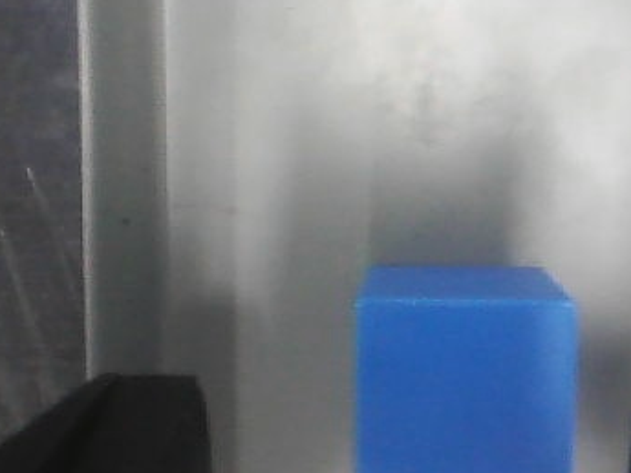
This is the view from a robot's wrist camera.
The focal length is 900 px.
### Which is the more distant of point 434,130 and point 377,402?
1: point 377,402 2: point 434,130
2

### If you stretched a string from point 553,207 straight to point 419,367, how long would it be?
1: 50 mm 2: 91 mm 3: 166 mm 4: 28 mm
1

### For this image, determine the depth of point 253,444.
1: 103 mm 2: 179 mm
2

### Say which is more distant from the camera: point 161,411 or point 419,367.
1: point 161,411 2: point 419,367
2

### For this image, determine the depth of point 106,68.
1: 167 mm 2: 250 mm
1

